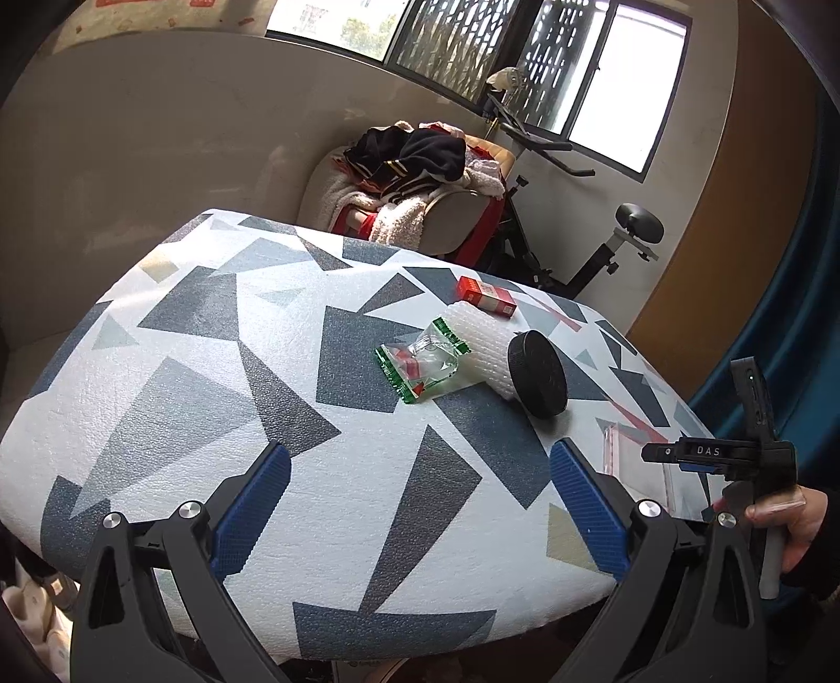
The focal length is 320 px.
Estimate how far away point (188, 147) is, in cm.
67.3
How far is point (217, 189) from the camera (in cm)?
85.2
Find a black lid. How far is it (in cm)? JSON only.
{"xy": [538, 375], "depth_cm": 29.3}
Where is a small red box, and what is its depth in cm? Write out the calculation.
Pixel: (494, 300)
Opposite edges: (457, 287), (516, 307)
Size in pixels = √((516 - 457)² + (307 - 287)²) = 62 px
Real size ≈ 9.8 cm
Depth = focal length × real size / size in pixels = 320 × 9.8 / 62 = 50.6 cm
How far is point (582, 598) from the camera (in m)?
0.165
